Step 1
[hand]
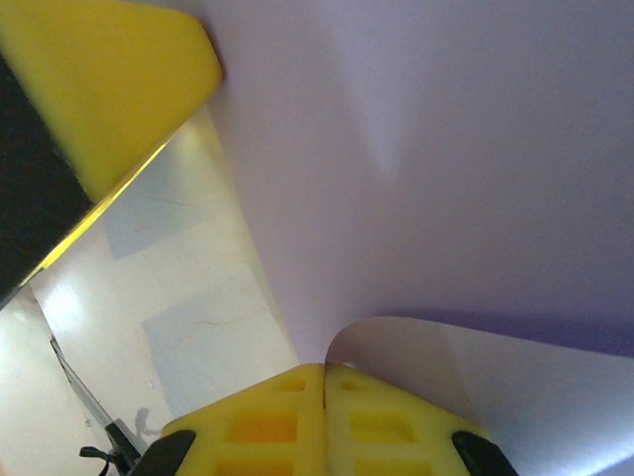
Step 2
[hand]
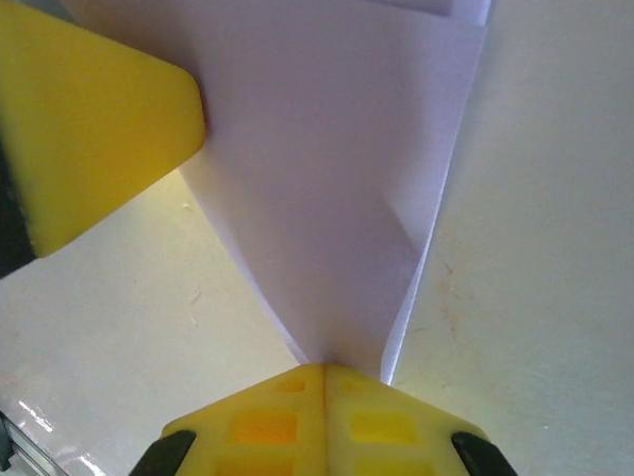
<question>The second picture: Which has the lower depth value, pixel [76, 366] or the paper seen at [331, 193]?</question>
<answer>the paper seen at [331, 193]</answer>
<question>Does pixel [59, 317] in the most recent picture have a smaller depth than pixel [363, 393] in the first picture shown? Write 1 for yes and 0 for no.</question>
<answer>0</answer>
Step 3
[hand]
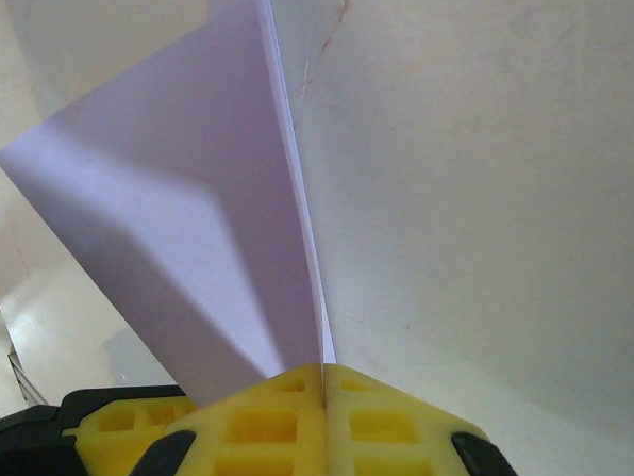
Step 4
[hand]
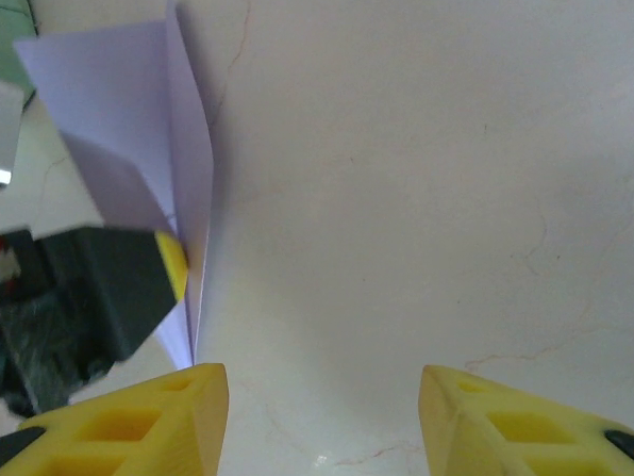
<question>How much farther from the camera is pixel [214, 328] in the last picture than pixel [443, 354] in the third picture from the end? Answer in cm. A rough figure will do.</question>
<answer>15 cm</answer>
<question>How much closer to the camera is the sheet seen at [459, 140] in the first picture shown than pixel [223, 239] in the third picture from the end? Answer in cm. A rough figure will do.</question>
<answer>4 cm</answer>
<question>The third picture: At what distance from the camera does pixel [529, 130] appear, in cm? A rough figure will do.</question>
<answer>7 cm</answer>
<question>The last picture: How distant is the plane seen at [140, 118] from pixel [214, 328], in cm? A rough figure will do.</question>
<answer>13 cm</answer>
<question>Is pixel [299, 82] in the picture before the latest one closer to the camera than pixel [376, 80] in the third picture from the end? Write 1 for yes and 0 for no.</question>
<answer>0</answer>
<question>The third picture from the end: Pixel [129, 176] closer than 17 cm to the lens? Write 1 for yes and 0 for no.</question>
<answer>1</answer>
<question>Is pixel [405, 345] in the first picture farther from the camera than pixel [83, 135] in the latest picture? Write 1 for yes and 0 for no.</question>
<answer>0</answer>
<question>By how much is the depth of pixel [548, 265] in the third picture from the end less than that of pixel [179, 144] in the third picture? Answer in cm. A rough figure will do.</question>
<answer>6 cm</answer>
